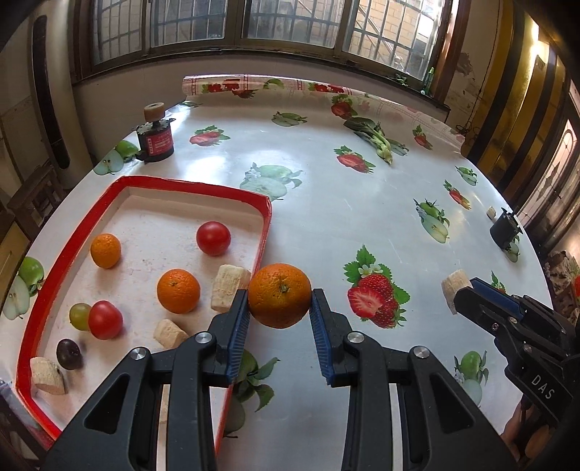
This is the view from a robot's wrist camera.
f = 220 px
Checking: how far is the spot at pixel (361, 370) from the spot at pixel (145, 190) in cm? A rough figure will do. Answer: 29 centimeters
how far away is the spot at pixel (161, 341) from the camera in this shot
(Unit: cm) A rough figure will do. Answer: 13 centimeters
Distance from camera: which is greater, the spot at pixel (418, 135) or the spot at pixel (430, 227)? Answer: the spot at pixel (418, 135)
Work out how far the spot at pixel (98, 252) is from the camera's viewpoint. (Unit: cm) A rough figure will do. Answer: 16 centimeters
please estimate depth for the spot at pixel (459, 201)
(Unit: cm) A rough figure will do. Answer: 36 centimeters
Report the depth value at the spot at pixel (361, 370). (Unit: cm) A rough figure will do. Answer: 6 centimeters
